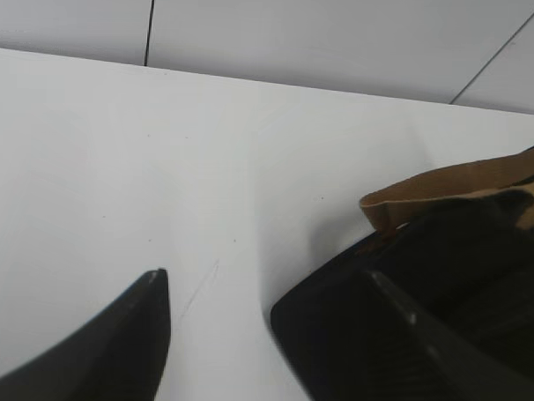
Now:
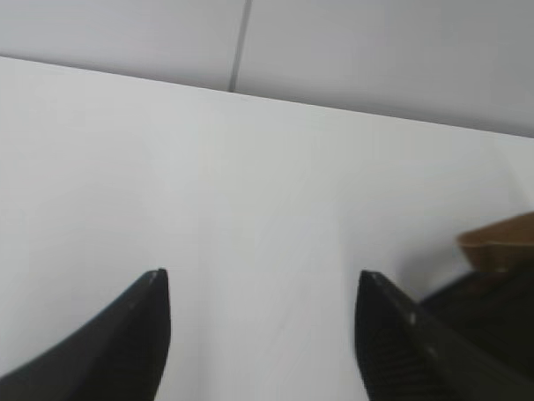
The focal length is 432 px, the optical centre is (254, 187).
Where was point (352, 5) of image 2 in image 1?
out of view
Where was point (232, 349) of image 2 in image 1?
hidden
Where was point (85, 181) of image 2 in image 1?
out of view
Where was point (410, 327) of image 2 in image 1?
on the gripper
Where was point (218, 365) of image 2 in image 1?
hidden
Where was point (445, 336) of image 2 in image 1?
on the gripper
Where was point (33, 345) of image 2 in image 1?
out of view
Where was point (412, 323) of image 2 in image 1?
on the gripper
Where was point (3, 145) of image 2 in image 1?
out of view
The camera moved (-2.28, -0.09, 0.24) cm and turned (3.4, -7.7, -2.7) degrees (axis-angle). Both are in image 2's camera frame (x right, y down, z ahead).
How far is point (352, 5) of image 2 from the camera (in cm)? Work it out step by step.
Same point in image 1: out of view, so can't triangulate
Depth by eye ≈ 40.3 cm
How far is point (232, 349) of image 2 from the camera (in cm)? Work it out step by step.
Same point in image 1: hidden, so can't triangulate
Depth by eye ≈ 27.7 cm
